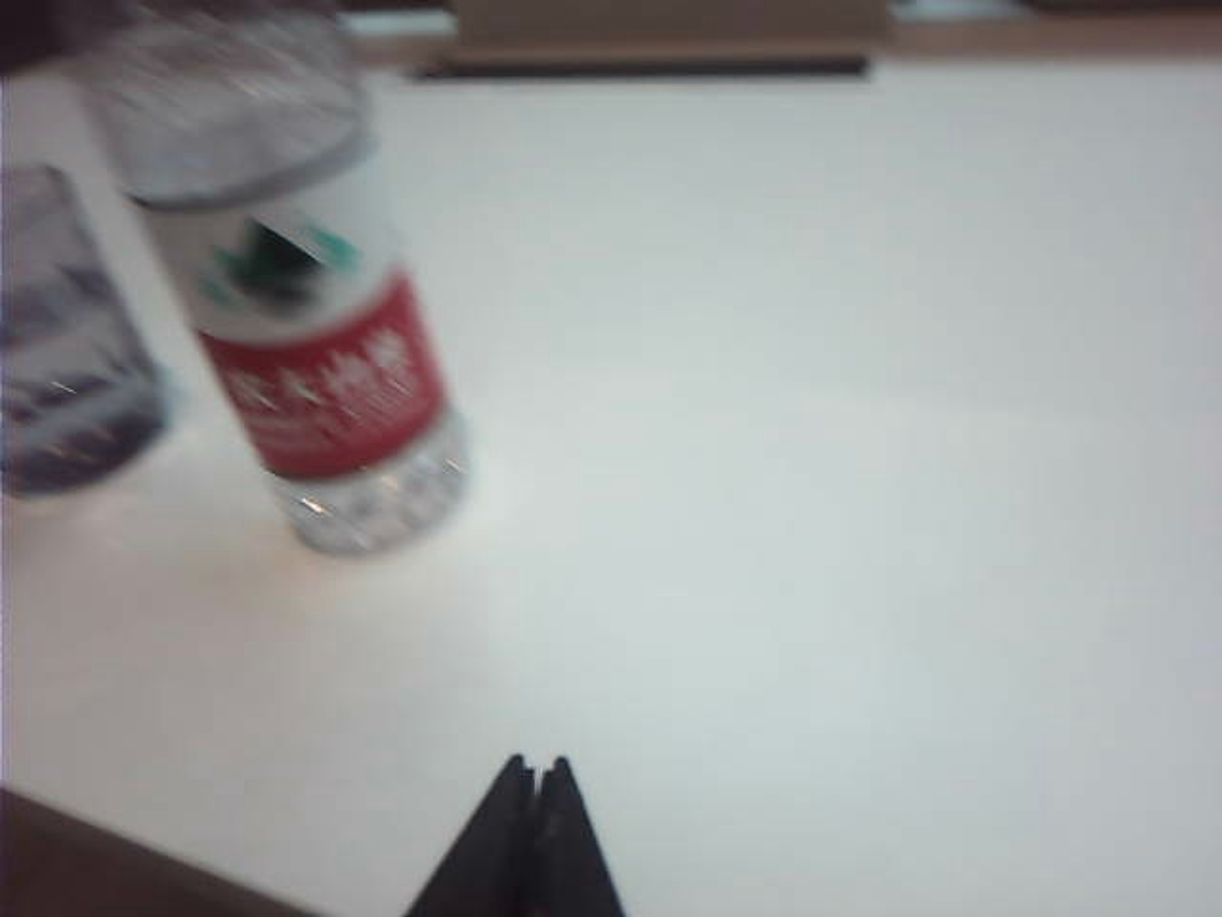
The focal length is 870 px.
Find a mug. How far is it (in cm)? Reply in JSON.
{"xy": [67, 344], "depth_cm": 30.8}
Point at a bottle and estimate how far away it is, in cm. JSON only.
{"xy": [316, 344], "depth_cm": 21.7}
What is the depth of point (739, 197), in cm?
45.7
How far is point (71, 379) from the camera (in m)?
0.314
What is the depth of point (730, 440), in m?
0.304
